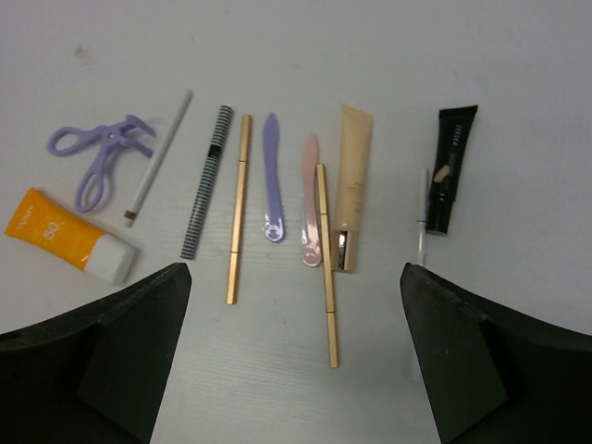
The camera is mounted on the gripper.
[INFO] fingertips → the orange tube at [65, 233]: 23 cm
[INFO] depth to the striped stick at [206, 180]: 29 cm
[INFO] fingertip plane to the tan tube at [352, 185]: 11 cm
[INFO] end effector approach offset of the black tube at [450, 166]: 12 cm
[INFO] jaw tip to the white pencil at [159, 157] distance: 20 cm
[INFO] left/right shift for the striped stick at [206, 180]: 7 cm to the left
